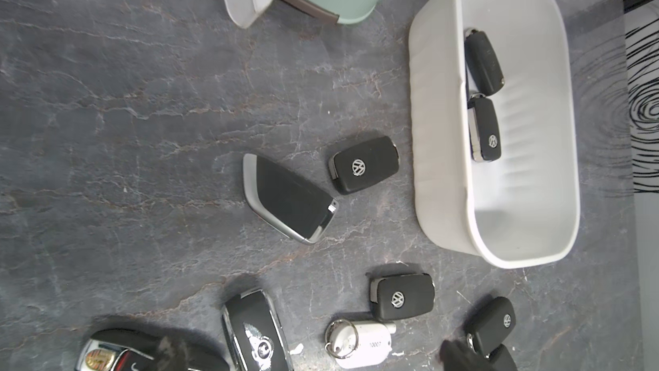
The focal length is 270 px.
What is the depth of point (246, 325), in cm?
16.8
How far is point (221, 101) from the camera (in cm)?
18.8
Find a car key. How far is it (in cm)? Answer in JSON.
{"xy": [489, 329], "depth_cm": 26.9}
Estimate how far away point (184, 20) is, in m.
0.18
